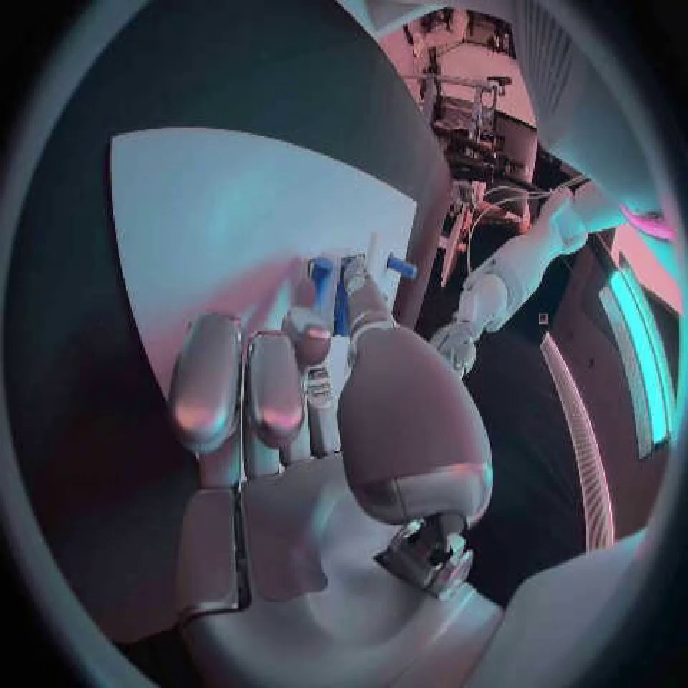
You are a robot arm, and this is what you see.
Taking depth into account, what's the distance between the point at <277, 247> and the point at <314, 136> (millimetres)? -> roughly 72 millimeters
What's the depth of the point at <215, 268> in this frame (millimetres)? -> 95 millimeters, roughly.
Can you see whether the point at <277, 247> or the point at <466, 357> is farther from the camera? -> The point at <466, 357> is deeper.
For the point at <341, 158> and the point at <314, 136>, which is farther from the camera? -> That's the point at <341, 158>.
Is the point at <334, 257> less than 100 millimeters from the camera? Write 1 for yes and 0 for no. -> 0
